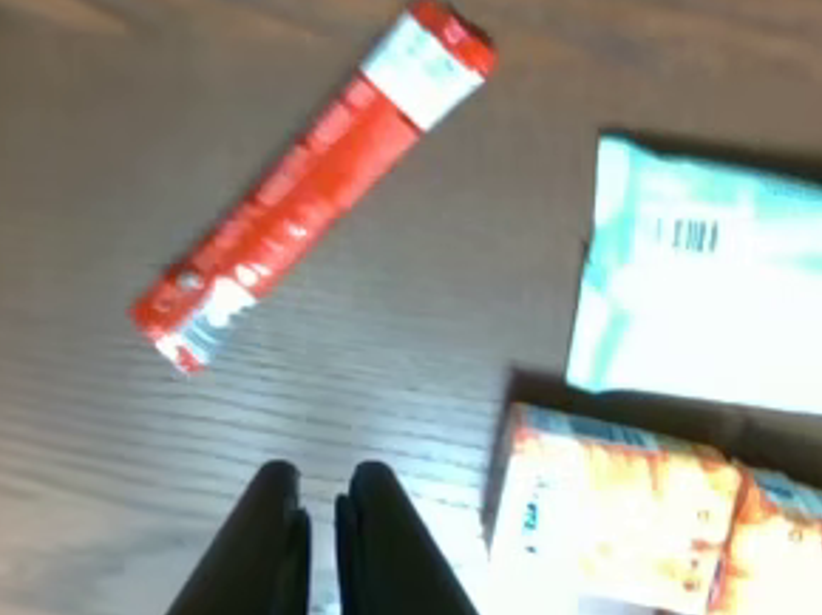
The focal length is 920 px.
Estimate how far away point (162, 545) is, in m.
0.354
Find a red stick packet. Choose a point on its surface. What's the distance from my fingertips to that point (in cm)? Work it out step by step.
Where the fingertips would meet: at (302, 510), depth ≈ 9.5 cm
Red stick packet: at (429, 60), depth ≈ 31.2 cm
Forward = object depth − fingertip depth = 31.2 − 9.5 = 21.7 cm
Right of the fingertips ≈ 4.1 cm
Down from the fingertips ≈ -7.6 cm
Distance = √(forward² + right² + down²) = √(21.7² + 4.1² + (-7.6)²) = 23.4 cm
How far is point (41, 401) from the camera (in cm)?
35.2
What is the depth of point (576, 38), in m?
0.313
